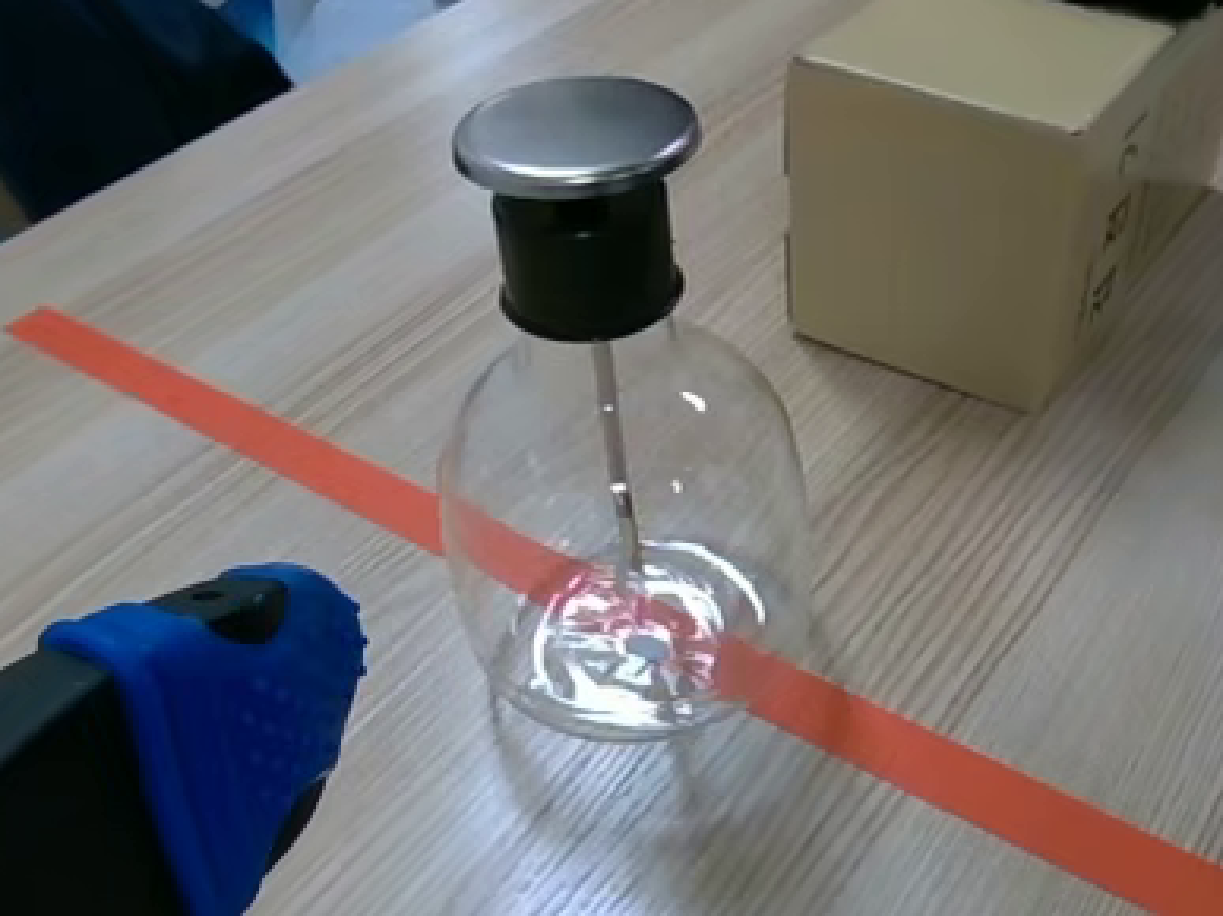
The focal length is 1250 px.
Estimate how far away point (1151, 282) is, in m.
0.46
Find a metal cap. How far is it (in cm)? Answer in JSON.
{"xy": [589, 134], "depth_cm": 24.3}
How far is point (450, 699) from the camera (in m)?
0.34
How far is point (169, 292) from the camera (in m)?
0.49
